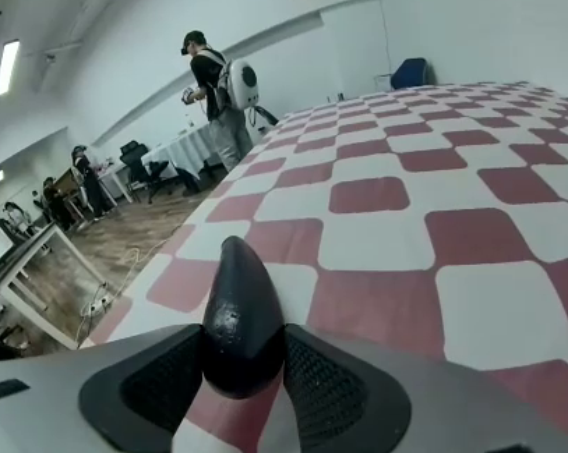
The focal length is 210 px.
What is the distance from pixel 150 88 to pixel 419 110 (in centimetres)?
304.6

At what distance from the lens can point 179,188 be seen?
2874mm

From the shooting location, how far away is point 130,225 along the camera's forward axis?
2.42 m

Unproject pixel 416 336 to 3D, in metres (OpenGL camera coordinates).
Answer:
(0.079, -0.064, -0.110)

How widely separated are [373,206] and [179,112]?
2.98 m

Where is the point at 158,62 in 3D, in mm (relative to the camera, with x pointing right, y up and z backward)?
(-1424, 2001, -1828)

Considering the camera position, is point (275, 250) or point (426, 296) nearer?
point (426, 296)

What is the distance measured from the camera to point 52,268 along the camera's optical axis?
7.053 feet

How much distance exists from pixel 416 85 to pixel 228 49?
178.2cm

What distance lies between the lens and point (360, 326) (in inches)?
4.93

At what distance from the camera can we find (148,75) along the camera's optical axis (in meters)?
1.96

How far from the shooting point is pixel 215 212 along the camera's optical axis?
30.4 centimetres

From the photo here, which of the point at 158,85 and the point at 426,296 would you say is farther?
the point at 158,85

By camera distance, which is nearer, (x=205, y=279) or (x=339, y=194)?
(x=205, y=279)

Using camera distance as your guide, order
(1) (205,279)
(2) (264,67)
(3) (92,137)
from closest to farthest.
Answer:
1. (1) (205,279)
2. (2) (264,67)
3. (3) (92,137)

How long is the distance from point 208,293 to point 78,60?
13.938 feet

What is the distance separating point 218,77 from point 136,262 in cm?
178.8

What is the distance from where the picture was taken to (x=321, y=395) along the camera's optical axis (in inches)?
3.02

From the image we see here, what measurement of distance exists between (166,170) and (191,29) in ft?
7.03

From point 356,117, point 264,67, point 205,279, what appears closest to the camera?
point 205,279

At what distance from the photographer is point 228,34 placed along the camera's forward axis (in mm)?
1598

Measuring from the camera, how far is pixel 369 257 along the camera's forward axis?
166 millimetres

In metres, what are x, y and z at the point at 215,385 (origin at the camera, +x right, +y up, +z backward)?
(-0.031, -0.080, -0.087)
